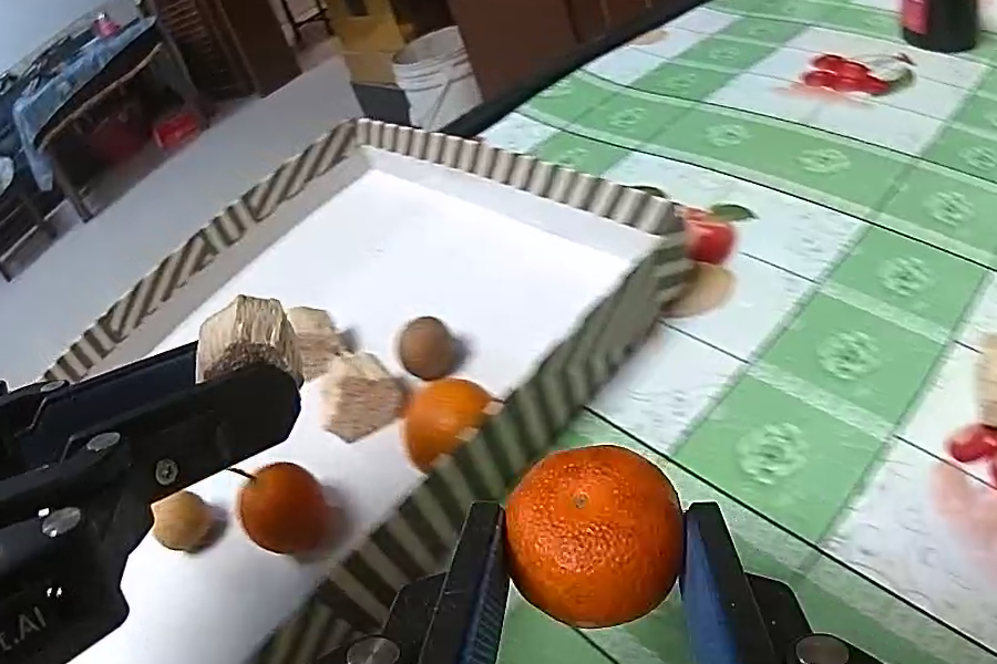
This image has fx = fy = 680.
If the small tan round fruit @ 180,519 and the round orange tangerine @ 594,535 swapped places, would the small tan round fruit @ 180,519 end up closer to the camera than it is now? Format: JSON
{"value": "yes"}
If I want to set a napkin beside the small tan round fruit @ 180,519 on the side facing the round orange tangerine @ 594,535, which side of the small tan round fruit @ 180,519 is that in the image, left or right? Format: JSON
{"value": "right"}
After spinning the image a half circle, would the small tan round fruit @ 180,519 lie left or right of centre? Format: JSON
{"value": "right"}
